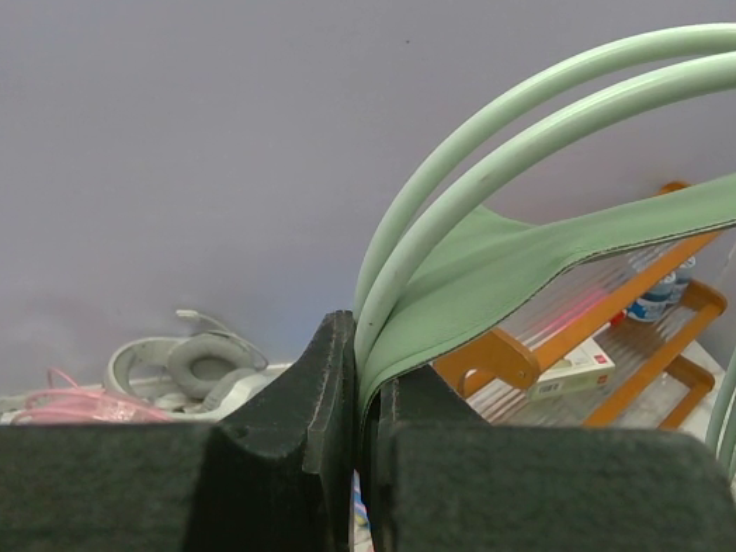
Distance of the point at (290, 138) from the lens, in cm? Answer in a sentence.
The point at (290, 138) appears at a camera distance of 62.7 cm.
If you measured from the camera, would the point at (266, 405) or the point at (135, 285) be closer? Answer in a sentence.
Out of the point at (266, 405) and the point at (135, 285), closest to the camera is the point at (266, 405).
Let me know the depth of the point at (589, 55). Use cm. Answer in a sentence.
The z-distance from the camera to the point at (589, 55) is 10.0 cm.
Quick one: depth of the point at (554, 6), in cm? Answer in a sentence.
The estimated depth of the point at (554, 6) from the camera is 57.6 cm.
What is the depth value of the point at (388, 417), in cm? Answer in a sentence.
The range from the camera to the point at (388, 417) is 8.0 cm.
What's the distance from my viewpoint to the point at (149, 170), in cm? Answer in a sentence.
The distance between the camera and the point at (149, 170) comes out to 62.7 cm.
